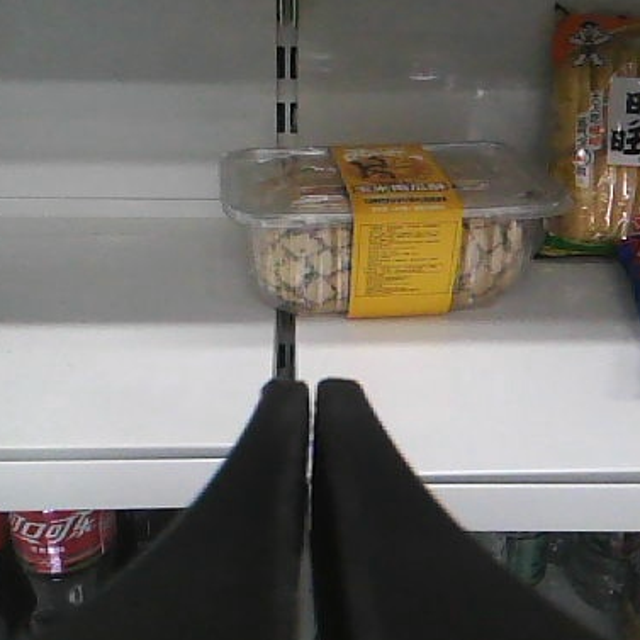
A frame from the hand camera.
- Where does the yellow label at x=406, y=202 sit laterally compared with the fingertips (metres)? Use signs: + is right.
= +0.066
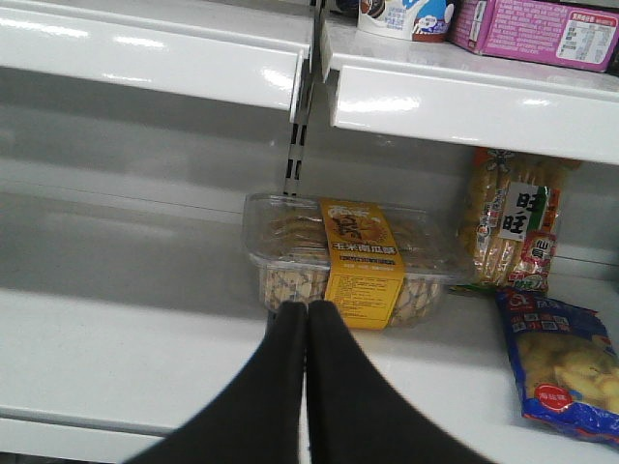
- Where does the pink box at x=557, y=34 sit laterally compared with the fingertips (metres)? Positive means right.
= +0.156
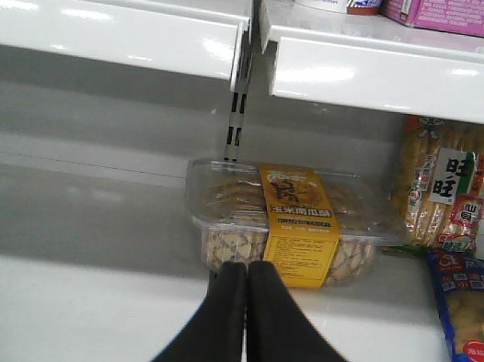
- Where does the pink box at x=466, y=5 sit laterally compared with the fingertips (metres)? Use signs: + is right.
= +0.144
